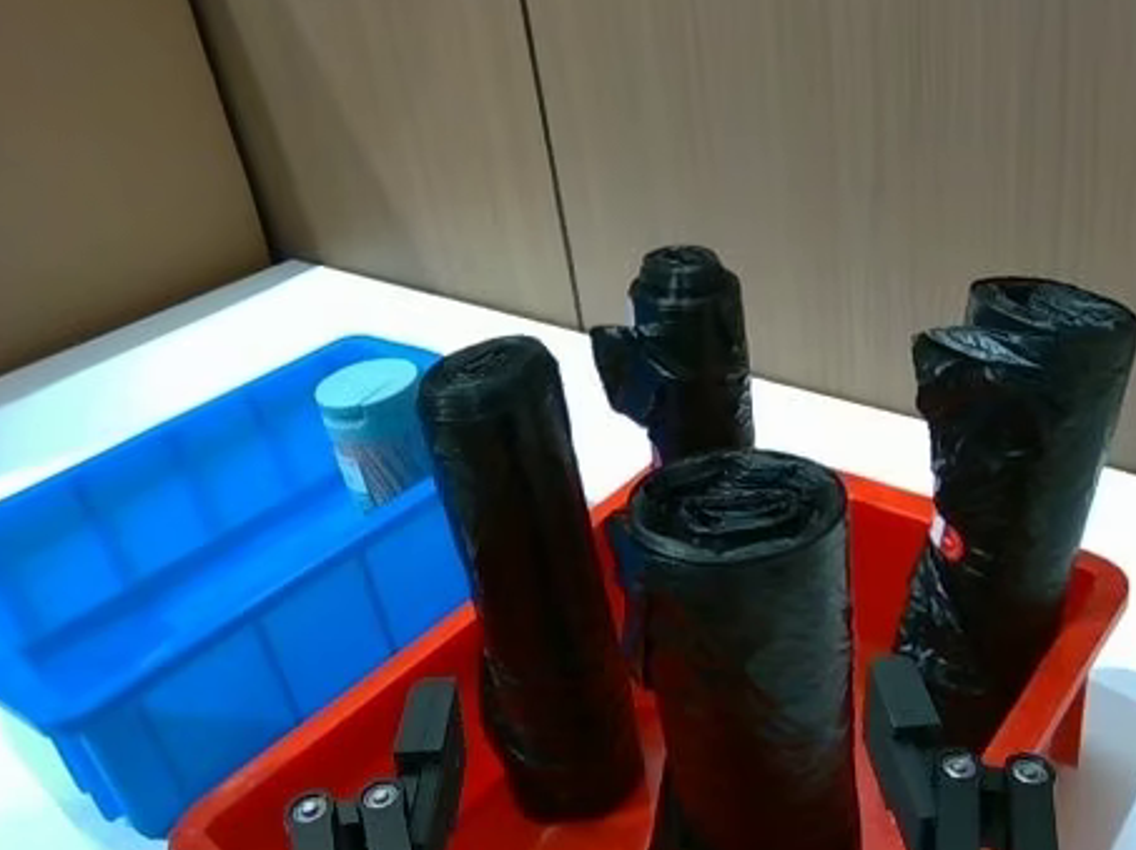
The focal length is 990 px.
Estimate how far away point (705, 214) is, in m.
0.581
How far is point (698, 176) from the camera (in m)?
0.573
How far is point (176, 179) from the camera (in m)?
0.860
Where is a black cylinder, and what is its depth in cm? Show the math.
Pixel: (557, 698)
Edge pixels: (472, 592), (597, 566)
Size in the image = sqrt((597 - 472)^2 + (592 - 566)^2) = 128 px
Physical size ≈ 3.8 cm
Depth = focal length * physical size / size in the image = 990 * 3.8 / 128 = 29.4 cm
